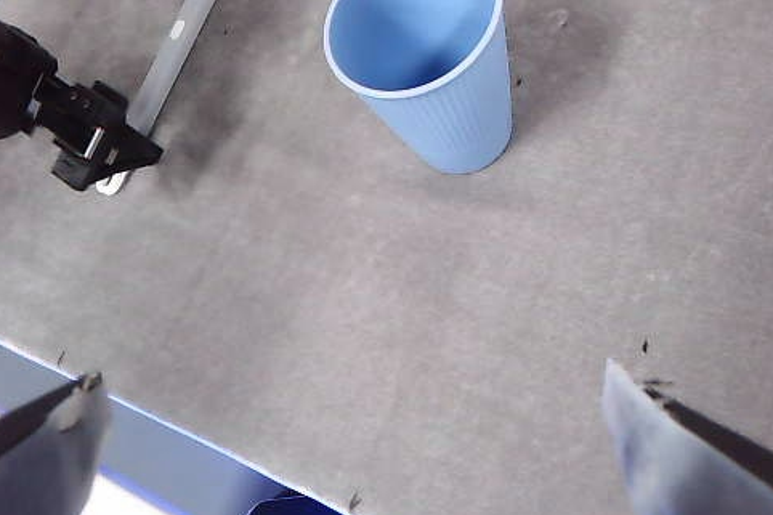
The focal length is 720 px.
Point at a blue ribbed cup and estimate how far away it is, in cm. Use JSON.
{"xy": [412, 34], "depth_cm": 38.0}
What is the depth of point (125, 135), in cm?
43.9
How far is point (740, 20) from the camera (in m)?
0.38
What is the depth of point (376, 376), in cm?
38.7
